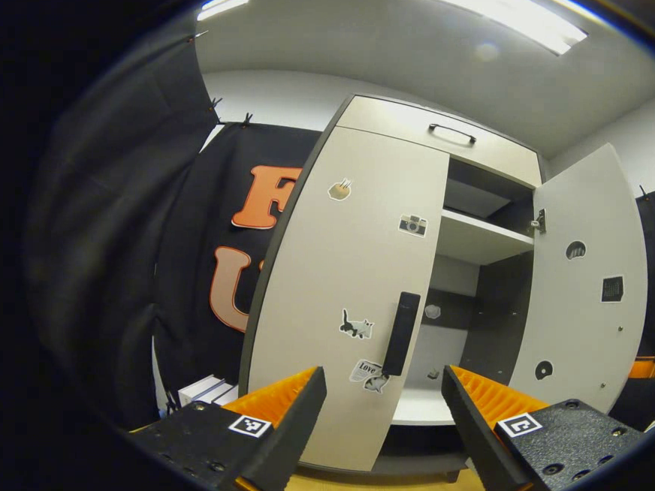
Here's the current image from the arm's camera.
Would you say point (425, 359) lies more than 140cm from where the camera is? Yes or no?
no
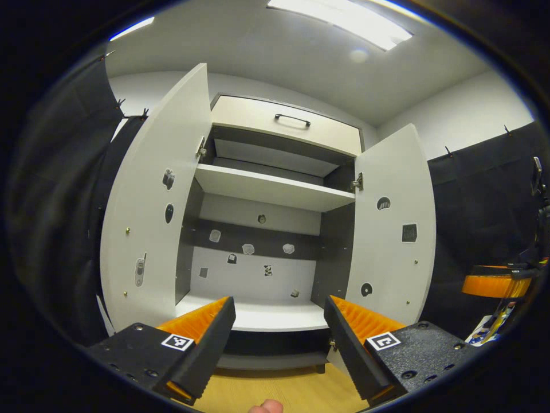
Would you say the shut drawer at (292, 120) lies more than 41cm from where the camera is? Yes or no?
yes
